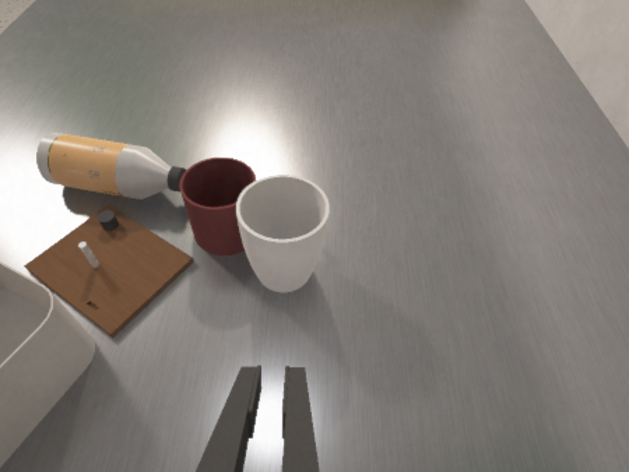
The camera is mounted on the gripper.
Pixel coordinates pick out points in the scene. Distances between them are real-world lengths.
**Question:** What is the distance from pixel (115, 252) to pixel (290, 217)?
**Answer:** 20.5 centimeters

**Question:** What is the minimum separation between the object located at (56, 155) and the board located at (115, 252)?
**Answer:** 1.3 centimeters

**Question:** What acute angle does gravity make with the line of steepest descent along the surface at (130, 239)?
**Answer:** 90°

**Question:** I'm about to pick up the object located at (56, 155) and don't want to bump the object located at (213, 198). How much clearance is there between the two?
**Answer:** 2.9 centimeters

